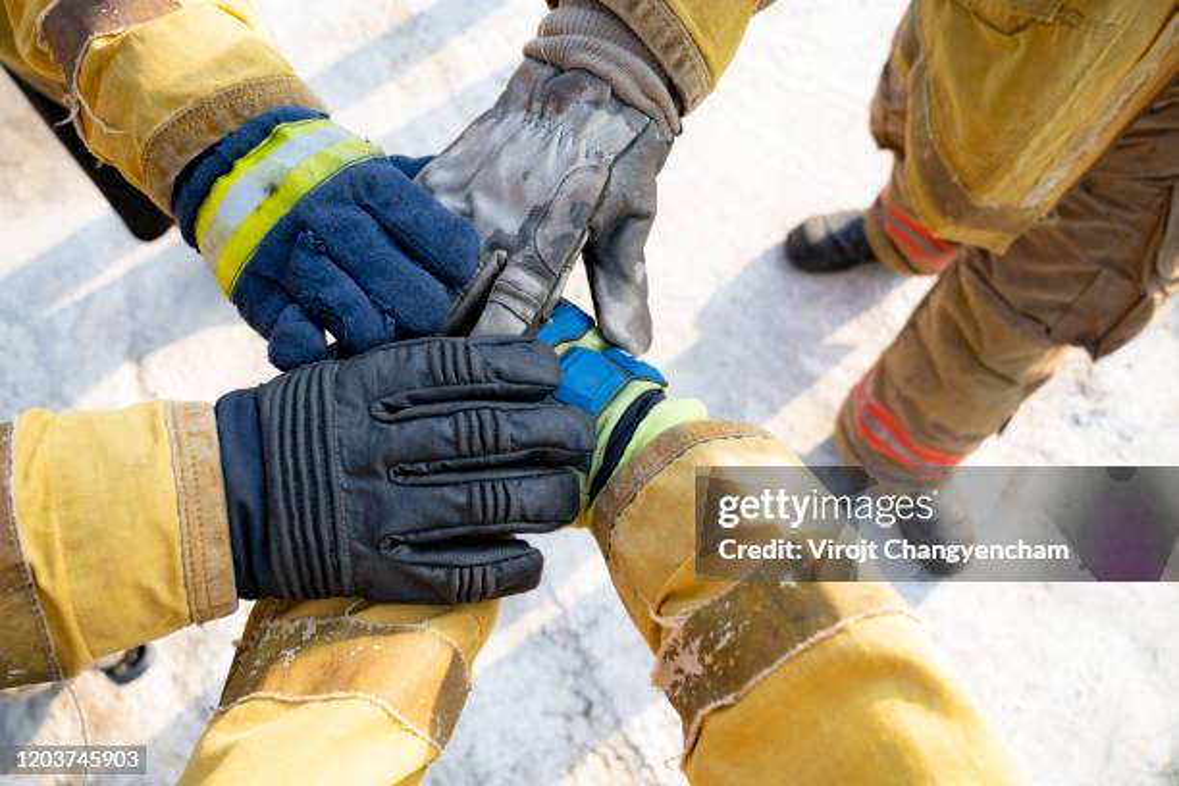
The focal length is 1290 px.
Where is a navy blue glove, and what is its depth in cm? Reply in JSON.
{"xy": [324, 235], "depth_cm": 92.4}
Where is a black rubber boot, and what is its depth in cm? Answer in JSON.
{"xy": [829, 243], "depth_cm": 159.2}
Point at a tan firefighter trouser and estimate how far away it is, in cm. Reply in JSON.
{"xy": [1010, 299], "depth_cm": 121.1}
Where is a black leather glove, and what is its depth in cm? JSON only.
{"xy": [403, 472], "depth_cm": 88.8}
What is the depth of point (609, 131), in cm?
100.7
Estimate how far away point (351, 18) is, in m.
1.760
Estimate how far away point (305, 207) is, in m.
0.929
